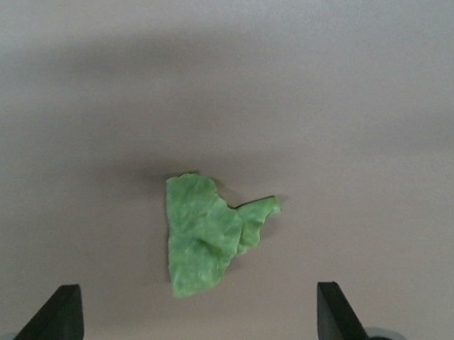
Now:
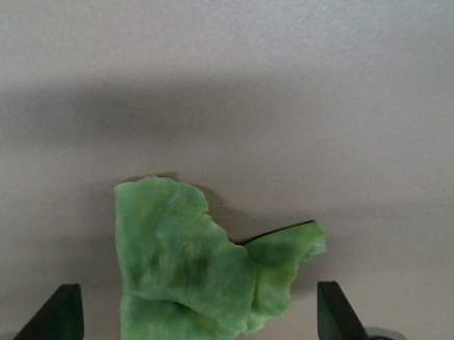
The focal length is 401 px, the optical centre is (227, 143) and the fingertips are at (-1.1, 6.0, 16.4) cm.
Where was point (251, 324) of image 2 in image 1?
[239, 250]
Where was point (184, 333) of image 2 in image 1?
[203, 255]
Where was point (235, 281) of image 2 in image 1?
[231, 228]
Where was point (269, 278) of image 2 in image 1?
[249, 226]
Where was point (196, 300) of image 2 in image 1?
[210, 238]
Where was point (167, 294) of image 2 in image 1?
[194, 235]
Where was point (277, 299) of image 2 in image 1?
[253, 237]
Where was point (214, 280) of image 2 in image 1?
[219, 228]
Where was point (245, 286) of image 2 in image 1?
[236, 231]
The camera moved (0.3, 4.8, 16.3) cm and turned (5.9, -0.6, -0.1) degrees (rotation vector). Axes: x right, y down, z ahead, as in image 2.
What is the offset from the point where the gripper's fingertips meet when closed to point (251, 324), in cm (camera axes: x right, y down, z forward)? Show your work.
In image 1: (239, 250)
Lens distortion: small
Without the rotation = (239, 250) rotated by (-5.9, 0.6, 0.1) degrees = (243, 296)
Disparity in y = 296 - 324 = -28 px
Pixels from centre = 296 - 143 = 153 px
Depth = (focal length * move down - pixels from centre * move ahead) / disparity = (401 * 4.8 - 153 * 16.3) / (-28) = (1924.8 - 2493.9) / (-28) = -569.1 / (-28) = 20.3 cm
Right of the camera = (x - centre x) * depth / focal length = (251 - 227) * 20.3 / 401 = 1.2 cm
Down from the camera = (y - centre y) * depth / focal length = (324 - 143) * 20.3 / 401 = 9.2 cm
From the fingertips = (right, down, depth) - fingertips = (1.2, 9.2, 20.3) - (-1.1, 6.0, 16.4) = (2.3, 3.2, 3.9) cm
Is that point where the fingertips would close? no
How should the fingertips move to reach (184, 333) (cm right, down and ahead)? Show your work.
In image 1: (203, 255)
Lens distortion: small
Without the rotation = (203, 255) rotated by (-5.9, 0.6, 0.1) degrees = (206, 301)
Disparity in y = 301 - 333 = -32 px
Pixels from centre = 301 - 143 = 158 px
Depth = (focal length * move down - pixels from centre * move ahead) / disparity = (401 * 4.8 - 158 * 16.3) / (-32) = (1924.8 - 2575.4) / (-32) = -650.6 / (-32) = 20.3 cm
Right of the camera = (x - centre x) * depth / focal length = (184 - 227) * 20.3 / 401 = -2.2 cm
Down from the camera = (y - centre y) * depth / focal length = (333 - 143) * 20.3 / 401 = 9.6 cm
From the fingertips = (right, down, depth) - fingertips = (-2.2, 9.6, 20.3) - (-1.1, 6.0, 16.4) = (-1.1, 3.6, 3.9) cm
Is that point where the fingertips would close? no
